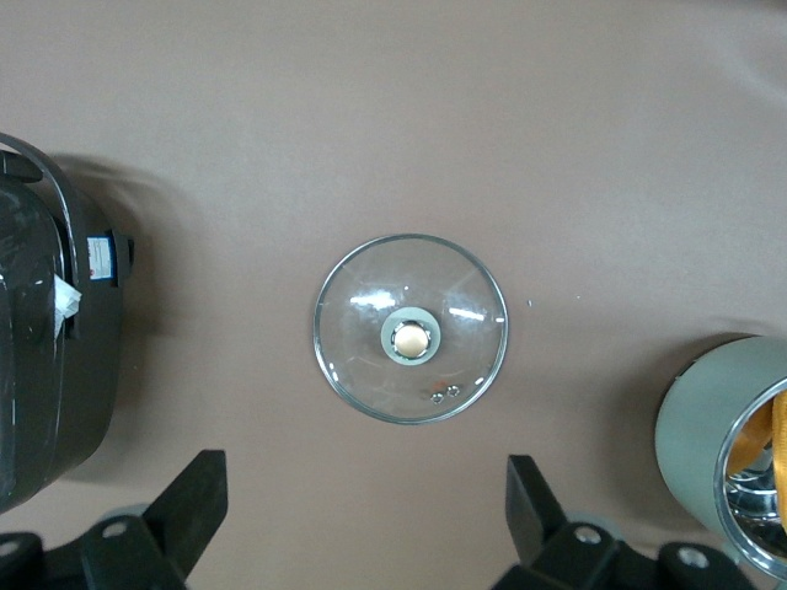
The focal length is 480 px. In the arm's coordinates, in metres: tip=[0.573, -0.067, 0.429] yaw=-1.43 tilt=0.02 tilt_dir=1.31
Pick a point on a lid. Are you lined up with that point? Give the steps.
Lid: at (411, 318)
Where the gripper would land: (394, 328)
Gap right in the image ≈ 0.020 m
Gap up in the image ≈ 0.009 m
Image right, in the arm's axes = (cos(yaw), sin(yaw)) = (cos(-1.43), sin(-1.43)) = (0.140, -0.990)
Image up, in the arm's axes = (-sin(yaw), cos(yaw)) = (0.990, 0.140)
Move = gap right × image right + gap up × image up = 0.020 × (0.140, -0.990) + 0.009 × (0.990, 0.140) = (0.012, -0.019) m
New position = tip + move = (0.573, -0.067) + (0.012, -0.019) = (0.585, -0.086) m
Length of the move = √(0.012² + (-0.019)²) = 0.022 m
Lined up (within 0.02 m)? 0.022 ≥ 0.02, so no
